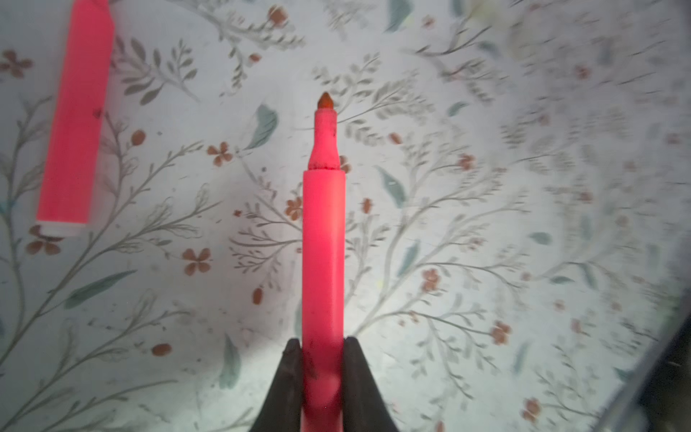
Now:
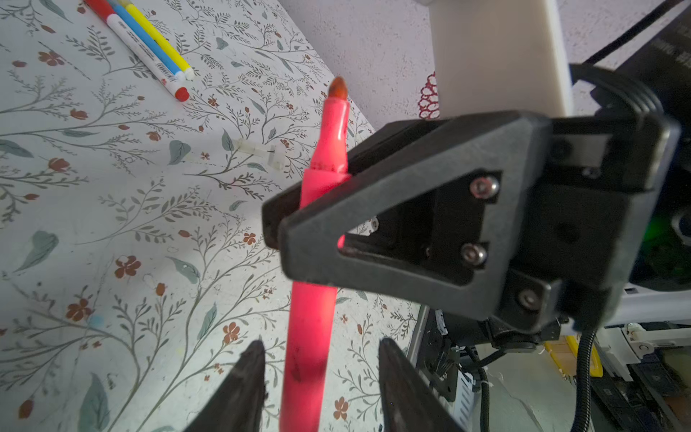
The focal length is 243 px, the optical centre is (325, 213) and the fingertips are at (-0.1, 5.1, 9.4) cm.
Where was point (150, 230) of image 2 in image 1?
[362, 125]
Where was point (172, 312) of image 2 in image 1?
[376, 237]
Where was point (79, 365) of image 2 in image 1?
[295, 269]
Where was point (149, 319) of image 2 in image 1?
[355, 239]
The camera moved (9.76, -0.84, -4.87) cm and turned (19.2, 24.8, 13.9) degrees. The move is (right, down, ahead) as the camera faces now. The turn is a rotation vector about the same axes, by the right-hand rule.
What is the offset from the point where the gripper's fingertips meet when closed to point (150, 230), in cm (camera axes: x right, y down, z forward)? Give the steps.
Match in image 1: (362, 125)
Lens distortion: small
Corrected for the turn = (362, 125) rotated by (-19.2, -24.8, -13.9) degrees = (243, 215)
Disparity in x = 243 - 150 = 93 px
Pixels from centre = 243 - 325 = -82 px
Depth = (focal length × move right - pixels from centre × move ahead) / disparity = (243 × 9.76 - (-82) × (-4.87)) / 93 = (2371.68 - 399.34) / 93 = 1972.34 / 93 = 21.2 cm
Right of the camera = (x - centre x) × depth / focal length = (150 - 325) × 21.2 / 243 = -15.3 cm
Down from the camera = (y - centre y) × depth / focal length = (230 - 213) × 21.2 / 243 = 1.5 cm
From the fingertips = (right, down, depth) - fingertips = (-15.3, 1.5, 21.2) - (-0.1, 5.1, 9.4) = (-15.2, -3.6, 11.8) cm
Would closing now pinch that exact spot? no
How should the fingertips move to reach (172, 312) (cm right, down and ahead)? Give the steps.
Match in image 1: (376, 237)
Lens distortion: small
Corrected for the turn = (376, 237) rotated by (-19.2, -24.8, -13.9) degrees = (285, 325)
Disparity in x = 285 - 172 = 113 px
Pixels from centre = 285 - 325 = -40 px
Depth = (focal length × move right - pixels from centre × move ahead) / disparity = (243 × 9.76 - (-40) × (-4.87)) / 113 = (2371.68 - 194.8) / 113 = 2176.88 / 113 = 19.3 cm
Right of the camera ≈ -12.1 cm
Down from the camera ≈ 7.4 cm
From the fingertips = (right, down, depth) - fingertips = (-12.1, 7.4, 19.3) - (-0.1, 5.1, 9.4) = (-12.0, 2.3, 9.9) cm
Would closing now pinch that exact spot? no
